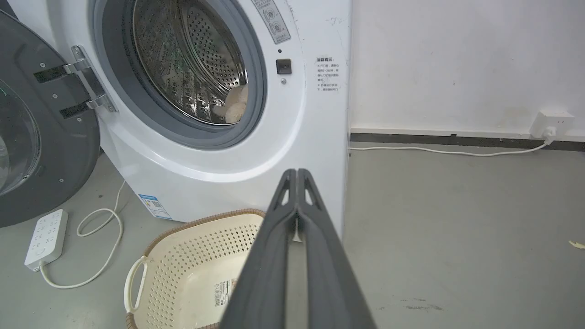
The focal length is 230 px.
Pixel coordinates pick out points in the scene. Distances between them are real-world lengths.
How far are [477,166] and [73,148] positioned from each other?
3.817ft

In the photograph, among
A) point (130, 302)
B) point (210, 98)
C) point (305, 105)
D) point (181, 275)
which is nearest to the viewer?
point (305, 105)

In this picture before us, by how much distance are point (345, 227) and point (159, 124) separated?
1.813ft

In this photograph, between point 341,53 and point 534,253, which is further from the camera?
point 534,253

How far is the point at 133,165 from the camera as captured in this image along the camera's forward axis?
1.873ft

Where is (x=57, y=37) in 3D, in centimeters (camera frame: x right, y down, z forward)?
(-42.9, -23.0, 38.9)

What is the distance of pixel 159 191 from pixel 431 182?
84.9 cm

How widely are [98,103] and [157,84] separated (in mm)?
130

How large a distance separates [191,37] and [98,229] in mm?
722

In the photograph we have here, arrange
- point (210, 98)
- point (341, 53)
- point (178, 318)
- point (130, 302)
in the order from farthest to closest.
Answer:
point (210, 98) > point (178, 318) > point (130, 302) > point (341, 53)

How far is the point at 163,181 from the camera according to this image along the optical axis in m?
0.582

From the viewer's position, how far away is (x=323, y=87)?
12.65 inches

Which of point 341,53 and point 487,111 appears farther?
point 487,111

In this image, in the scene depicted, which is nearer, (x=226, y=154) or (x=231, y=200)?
(x=226, y=154)

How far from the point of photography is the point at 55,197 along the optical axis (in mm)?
483

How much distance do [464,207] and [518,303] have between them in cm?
27.0

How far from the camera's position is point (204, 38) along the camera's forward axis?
693 millimetres

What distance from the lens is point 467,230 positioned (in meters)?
0.599

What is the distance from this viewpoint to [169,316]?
494 millimetres

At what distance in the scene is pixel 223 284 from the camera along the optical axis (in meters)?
0.556

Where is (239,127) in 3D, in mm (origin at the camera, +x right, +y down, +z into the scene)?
(-95, -66, 424)

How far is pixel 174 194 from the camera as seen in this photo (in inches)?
24.02

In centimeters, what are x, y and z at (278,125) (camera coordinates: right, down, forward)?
(-2.1, -6.6, 40.4)
